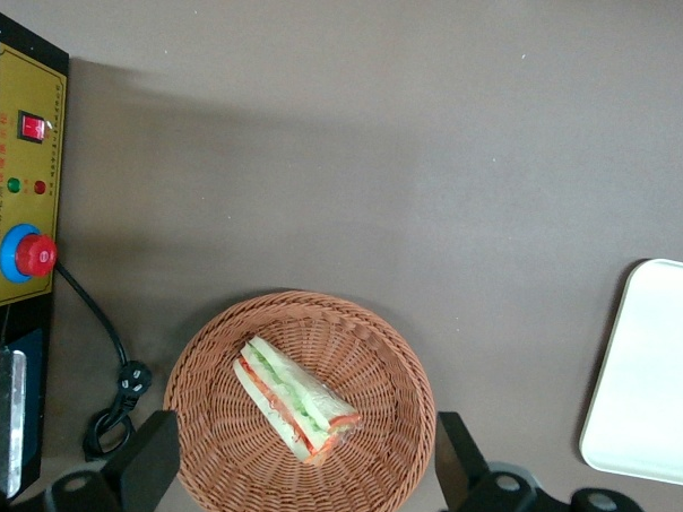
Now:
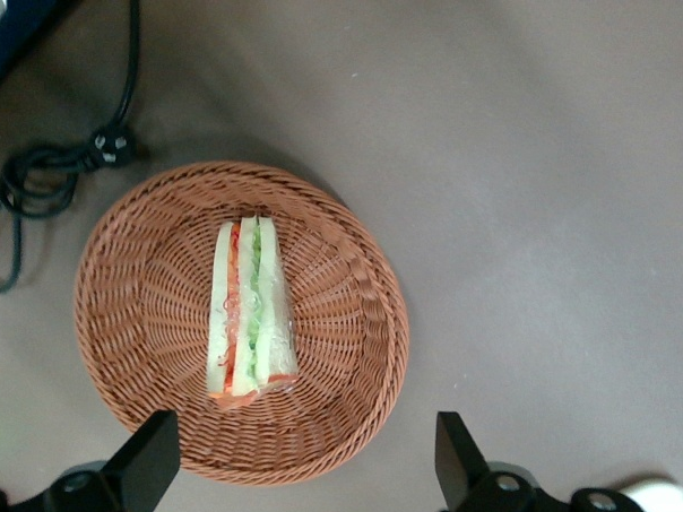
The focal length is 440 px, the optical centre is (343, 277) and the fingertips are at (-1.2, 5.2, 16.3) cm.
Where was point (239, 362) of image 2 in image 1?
[306, 430]
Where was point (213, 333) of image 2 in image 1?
[277, 427]
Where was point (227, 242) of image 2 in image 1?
[243, 371]
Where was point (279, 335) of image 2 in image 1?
[316, 394]
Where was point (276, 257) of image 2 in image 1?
[278, 354]
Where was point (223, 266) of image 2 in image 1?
[252, 386]
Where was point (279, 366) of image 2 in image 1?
[332, 412]
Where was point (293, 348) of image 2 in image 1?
[337, 399]
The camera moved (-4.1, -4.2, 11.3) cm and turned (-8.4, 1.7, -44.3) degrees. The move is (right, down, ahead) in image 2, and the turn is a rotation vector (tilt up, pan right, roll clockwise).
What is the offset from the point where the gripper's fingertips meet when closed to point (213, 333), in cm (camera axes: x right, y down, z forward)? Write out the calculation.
Same point in image 1: (277, 427)
Lens distortion: small
Corrected for the turn = (277, 427) rotated by (8.4, -1.7, 44.3) degrees = (206, 274)
Disparity in y = 274 − 333 = -59 px
Pixels from centre = 274 − 277 = -3 px
Depth = (focal length × move down − pixels from centre × move ahead) ÷ disparity = (440 × (-4.2) − (-3) × 11.3) ÷ (-59) = (-1848 − (-33.9)) ÷ (-59) = -1814.1 ÷ (-59) = 30.7 cm
Right of the camera = (x − centre x) × depth ÷ focal length = (213 − 343) × 30.7 ÷ 440 = -9.1 cm
Down from the camera = (y − centre y) × depth ÷ focal length = (333 − 277) × 30.7 ÷ 440 = 3.9 cm
Offset = (right, down, depth) − fingertips = (-9.1, 3.9, 30.7) − (-1.2, 5.2, 16.3) = (-7.9, -1.3, 14.4) cm
Would the fingertips close on that exact spot? no
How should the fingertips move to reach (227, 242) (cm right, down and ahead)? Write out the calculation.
Same point in image 1: (243, 371)
Lens distortion: small
Corrected for the turn = (243, 371) rotated by (8.4, -1.7, 44.3) degrees = (217, 211)
Disparity in y = 211 − 242 = -31 px
Pixels from centre = 211 − 277 = -66 px
Depth = (focal length × move down − pixels from centre × move ahead) ÷ disparity = (440 × (-4.2) − (-66) × 11.3) ÷ (-31) = (-1848 − (-745.8)) ÷ (-31) = -1102.2 ÷ (-31) = 35.6 cm
Right of the camera = (x − centre x) × depth ÷ focal length = (227 − 343) × 35.6 ÷ 440 = -9.4 cm
Down from the camera = (y − centre y) × depth ÷ focal length = (242 − 277) × 35.6 ÷ 440 = -2.8 cm
Offset = (right, down, depth) − fingertips = (-9.4, -2.8, 35.6) − (-1.2, 5.2, 16.3) = (-8.2, -8.0, 19.3) cm
Would the fingertips close on that exact spot? no
